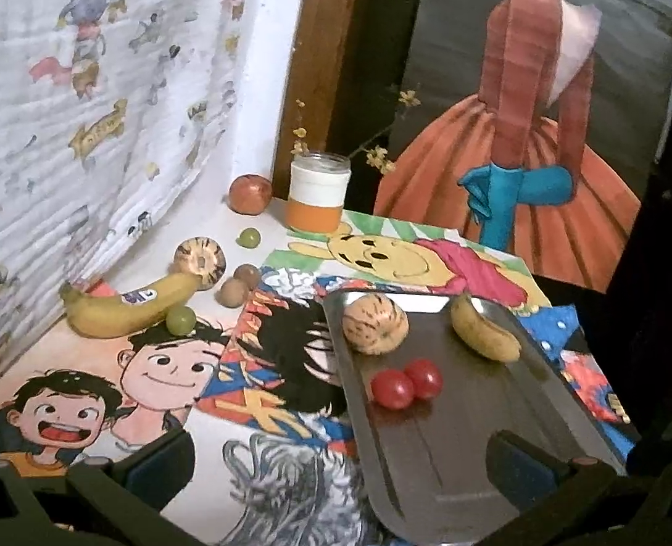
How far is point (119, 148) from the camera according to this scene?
1.066 ft

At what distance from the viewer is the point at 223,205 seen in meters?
0.699

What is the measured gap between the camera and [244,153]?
28.57 inches

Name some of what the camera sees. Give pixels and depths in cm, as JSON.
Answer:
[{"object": "apple", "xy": [249, 195], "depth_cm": 66.3}, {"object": "small banana", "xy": [483, 328], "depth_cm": 41.1}, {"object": "framed painting", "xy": [551, 81], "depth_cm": 82.0}, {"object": "printed cloth", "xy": [28, 111], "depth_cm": 20.9}, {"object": "larger banana", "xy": [132, 305], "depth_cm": 33.4}, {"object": "striped round fruit", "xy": [373, 322], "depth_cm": 36.9}]

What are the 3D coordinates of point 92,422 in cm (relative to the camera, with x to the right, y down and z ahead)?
(-15.6, 9.1, 25.1)

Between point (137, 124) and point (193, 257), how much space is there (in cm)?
14.0

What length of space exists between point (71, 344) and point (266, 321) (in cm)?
17.4

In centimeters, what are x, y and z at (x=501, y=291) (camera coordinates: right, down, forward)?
(22.5, 2.2, 59.8)

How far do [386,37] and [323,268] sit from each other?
21.84 inches

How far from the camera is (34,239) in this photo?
0.810ft

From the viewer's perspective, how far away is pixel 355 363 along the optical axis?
373 mm

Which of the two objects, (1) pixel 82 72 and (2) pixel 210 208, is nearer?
(1) pixel 82 72

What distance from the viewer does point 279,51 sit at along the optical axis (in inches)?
25.98

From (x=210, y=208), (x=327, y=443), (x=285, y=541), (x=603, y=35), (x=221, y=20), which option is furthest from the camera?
(x=603, y=35)

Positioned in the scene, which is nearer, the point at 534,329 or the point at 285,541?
the point at 285,541

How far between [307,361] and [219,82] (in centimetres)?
33.1

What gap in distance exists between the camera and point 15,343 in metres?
0.245

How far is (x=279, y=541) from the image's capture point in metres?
0.202
